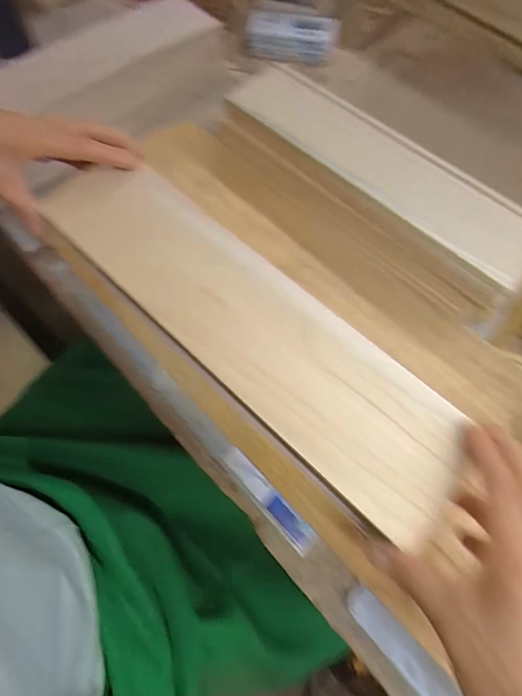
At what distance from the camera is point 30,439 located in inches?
15.33

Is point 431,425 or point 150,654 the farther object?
point 150,654

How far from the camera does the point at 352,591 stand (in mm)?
310

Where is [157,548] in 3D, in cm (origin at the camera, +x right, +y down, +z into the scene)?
(-9.9, 19.0, 35.5)

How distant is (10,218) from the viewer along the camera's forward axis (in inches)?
16.76

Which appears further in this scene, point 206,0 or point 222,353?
point 206,0

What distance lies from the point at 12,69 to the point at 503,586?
84.9 cm

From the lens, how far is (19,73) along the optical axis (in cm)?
57.7

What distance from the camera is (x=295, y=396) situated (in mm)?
257

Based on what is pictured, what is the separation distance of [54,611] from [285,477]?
18.7 centimetres

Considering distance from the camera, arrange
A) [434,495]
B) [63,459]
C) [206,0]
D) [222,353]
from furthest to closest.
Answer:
[206,0]
[63,459]
[222,353]
[434,495]

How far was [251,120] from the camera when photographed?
16.74 inches

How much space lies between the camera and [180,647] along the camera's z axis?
329 millimetres

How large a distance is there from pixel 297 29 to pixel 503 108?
33.7 cm

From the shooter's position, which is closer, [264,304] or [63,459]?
[264,304]

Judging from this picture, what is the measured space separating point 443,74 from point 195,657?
31.95 inches

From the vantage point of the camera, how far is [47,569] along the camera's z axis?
0.265 meters

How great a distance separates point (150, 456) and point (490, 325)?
1.307 feet

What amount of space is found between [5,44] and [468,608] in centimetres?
84.6

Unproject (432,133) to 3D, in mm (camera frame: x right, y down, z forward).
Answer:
(282, -352, 592)

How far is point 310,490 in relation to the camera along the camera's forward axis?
319mm

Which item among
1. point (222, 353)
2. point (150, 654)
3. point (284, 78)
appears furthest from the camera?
point (284, 78)

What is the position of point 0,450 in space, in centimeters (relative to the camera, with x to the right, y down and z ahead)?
(-27.0, 10.7, 38.7)
